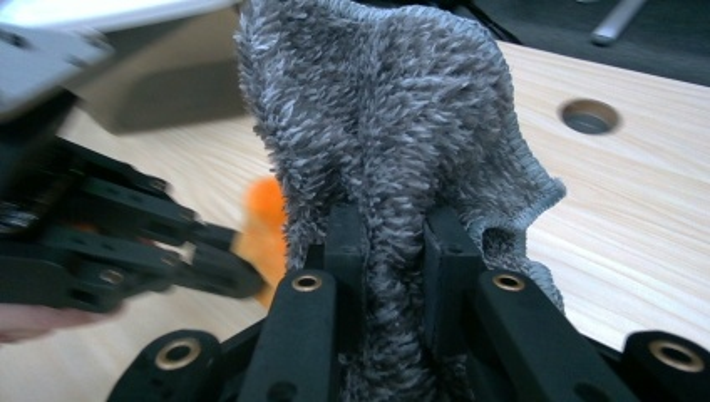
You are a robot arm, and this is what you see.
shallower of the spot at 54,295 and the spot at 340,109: the spot at 340,109
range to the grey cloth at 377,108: 3.6 inches
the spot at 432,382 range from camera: 3.3 inches
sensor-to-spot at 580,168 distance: 11.6 inches
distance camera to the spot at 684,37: 53.0 inches
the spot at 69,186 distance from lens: 6.1 inches
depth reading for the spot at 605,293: 9.1 inches
